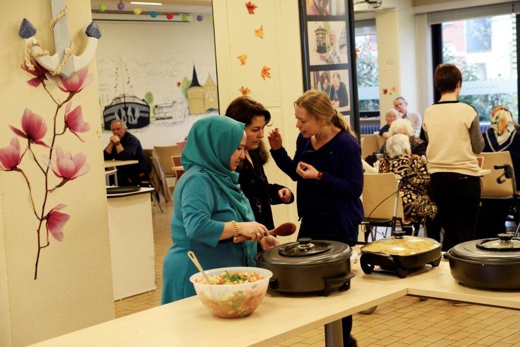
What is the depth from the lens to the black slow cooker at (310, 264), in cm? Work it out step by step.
Opposite edges: (256, 265), (351, 268)
Real size parallel to the image plane ~ 32.2 cm
Apparent size = sqrt((351 - 256)**2 + (268 - 265)**2) = 95 px
Focal length ~ 660 px
Distance from the camera = focal length * real size / apparent size = 660 * 32.2 / 95 = 223.7 cm
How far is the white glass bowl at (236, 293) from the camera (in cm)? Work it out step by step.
Opposite edges: (189, 277), (271, 277)
Real size parallel to the image plane ~ 25.4 cm
Apparent size = 271 - 189 = 82 px
Distance from the camera = focal length * real size / apparent size = 660 * 25.4 / 82 = 204.4 cm
